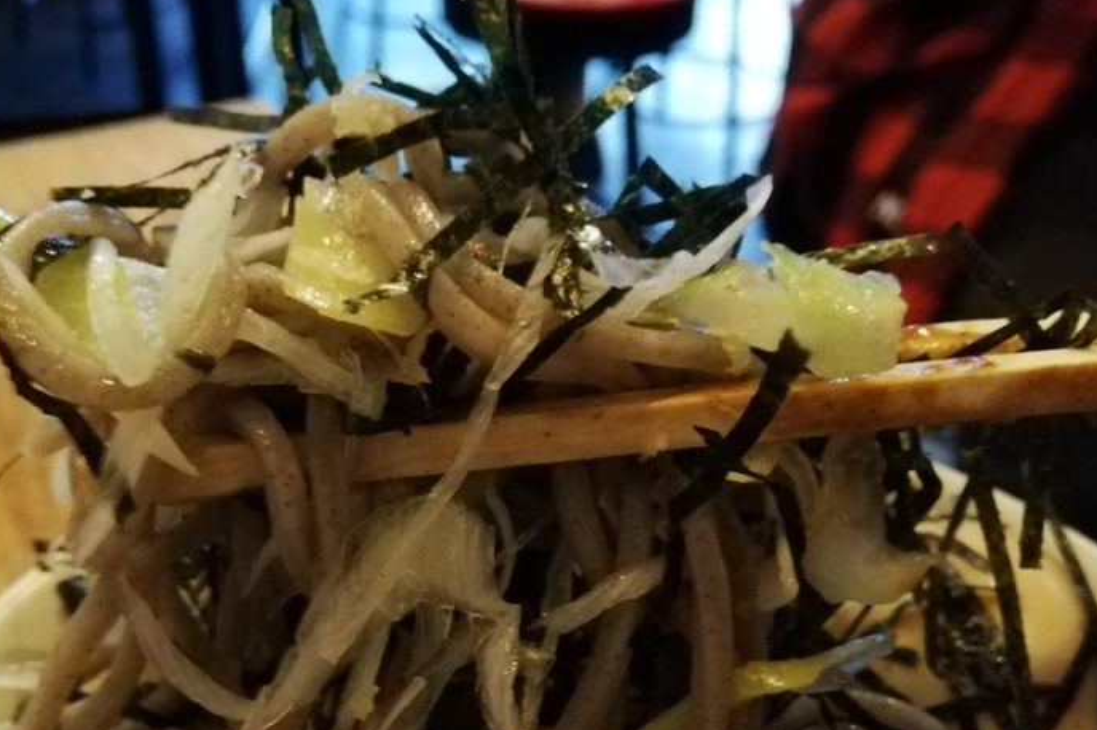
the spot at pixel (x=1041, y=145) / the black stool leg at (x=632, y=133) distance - 0.90 m
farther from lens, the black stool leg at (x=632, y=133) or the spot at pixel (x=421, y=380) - the black stool leg at (x=632, y=133)
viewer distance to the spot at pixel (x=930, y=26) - 2.35 m
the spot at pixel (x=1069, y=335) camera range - 1.17 m
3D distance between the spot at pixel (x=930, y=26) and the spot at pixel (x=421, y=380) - 1.47 m
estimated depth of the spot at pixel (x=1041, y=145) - 2.19 m
